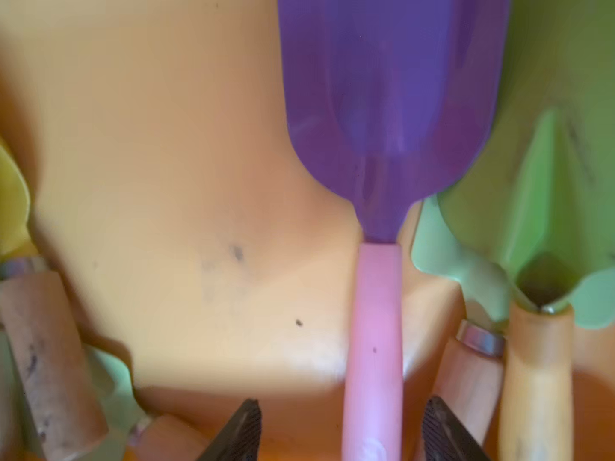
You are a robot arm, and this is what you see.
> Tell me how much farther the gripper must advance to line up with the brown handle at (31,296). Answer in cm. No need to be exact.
4 centimetres along the approach axis.
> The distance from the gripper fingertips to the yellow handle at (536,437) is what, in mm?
66 millimetres from the fingertips.
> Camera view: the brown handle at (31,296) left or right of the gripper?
Left for the brown handle at (31,296).
